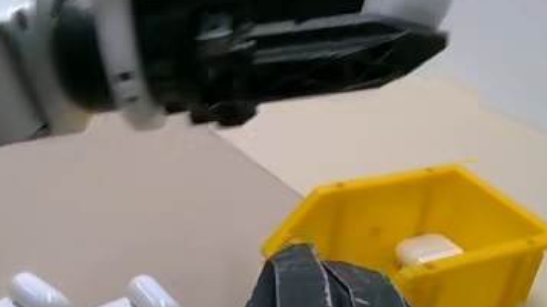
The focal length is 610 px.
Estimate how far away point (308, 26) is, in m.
0.210
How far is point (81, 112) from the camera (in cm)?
25.5
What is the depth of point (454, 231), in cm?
47.2
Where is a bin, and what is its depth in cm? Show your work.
Pixel: (354, 221)
Edges: (316, 189), (530, 286)
Apparent size = √((530 - 316)² + (286 - 189)²) = 235 px
True size ≈ 16.1 cm
Depth = focal length × true size / apparent size = 610 × 16.1 / 235 = 41.8 cm
